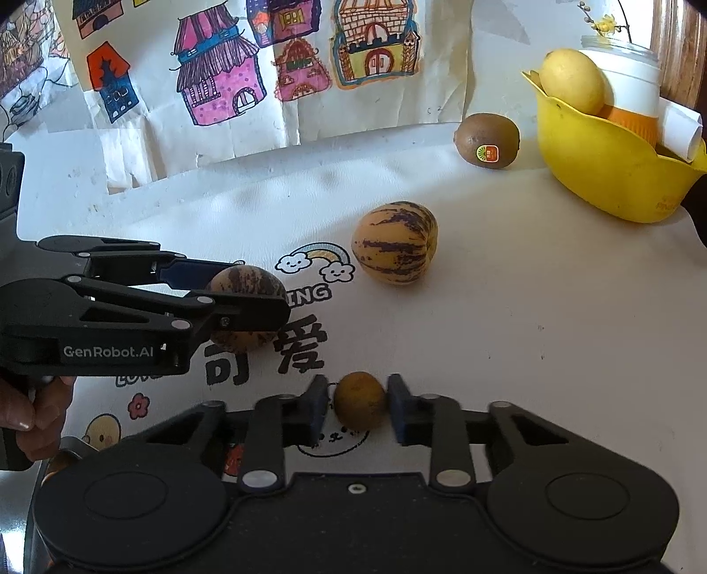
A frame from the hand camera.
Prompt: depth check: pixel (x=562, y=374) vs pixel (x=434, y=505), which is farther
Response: pixel (x=562, y=374)

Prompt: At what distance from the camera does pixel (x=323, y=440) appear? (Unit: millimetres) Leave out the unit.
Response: 158

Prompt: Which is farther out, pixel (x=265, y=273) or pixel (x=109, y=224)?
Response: pixel (x=109, y=224)

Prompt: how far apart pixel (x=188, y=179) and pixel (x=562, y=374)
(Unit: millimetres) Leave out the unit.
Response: 357

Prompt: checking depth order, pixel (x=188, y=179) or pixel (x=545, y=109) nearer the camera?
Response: pixel (x=545, y=109)

